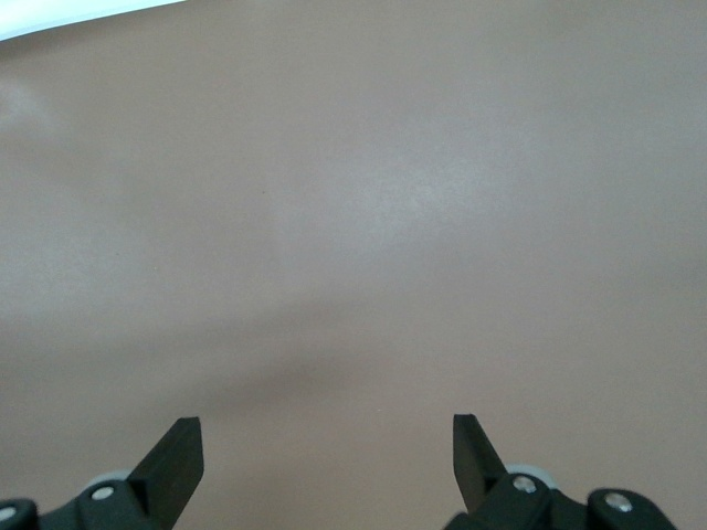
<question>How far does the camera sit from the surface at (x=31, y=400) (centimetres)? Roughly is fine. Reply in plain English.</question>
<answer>From the look of it, the surface at (x=31, y=400) is 62 centimetres from the camera.</answer>
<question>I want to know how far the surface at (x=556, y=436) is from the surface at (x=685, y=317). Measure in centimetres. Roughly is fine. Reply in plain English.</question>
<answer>The 3D distance between the surface at (x=556, y=436) and the surface at (x=685, y=317) comes to 26 centimetres.</answer>
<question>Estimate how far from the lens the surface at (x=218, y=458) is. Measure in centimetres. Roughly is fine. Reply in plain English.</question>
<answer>The camera is separated from the surface at (x=218, y=458) by 63 centimetres.</answer>
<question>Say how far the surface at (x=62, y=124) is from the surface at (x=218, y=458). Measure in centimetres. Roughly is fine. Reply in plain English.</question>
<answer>The real-world distance between the surface at (x=62, y=124) and the surface at (x=218, y=458) is approximately 53 centimetres.</answer>
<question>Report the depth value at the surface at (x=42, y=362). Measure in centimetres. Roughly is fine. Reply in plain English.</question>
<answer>The depth of the surface at (x=42, y=362) is 62 centimetres.</answer>
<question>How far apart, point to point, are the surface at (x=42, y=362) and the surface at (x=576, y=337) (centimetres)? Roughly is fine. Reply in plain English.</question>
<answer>The surface at (x=42, y=362) and the surface at (x=576, y=337) are 78 centimetres apart.</answer>
